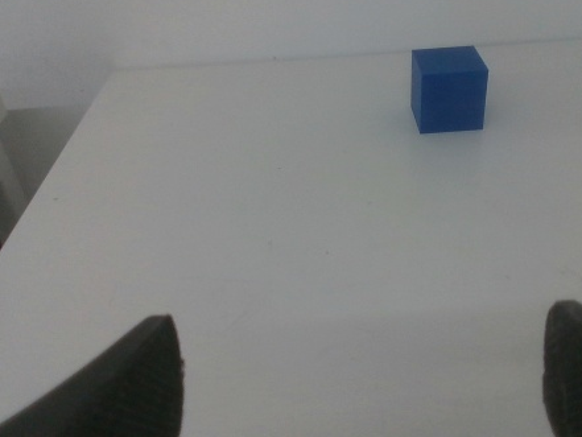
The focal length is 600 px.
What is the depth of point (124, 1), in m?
0.570
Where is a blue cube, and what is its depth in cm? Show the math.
Pixel: (449, 67)
Endpoints: (449, 48), (449, 131)
Size in pixels = 131 - 48 = 83 px
Physical size ~ 6.4 cm
Distance = focal length * physical size / size in pixels = 600 * 6.4 / 83 = 46.3 cm
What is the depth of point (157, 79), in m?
0.590
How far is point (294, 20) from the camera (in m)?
0.589
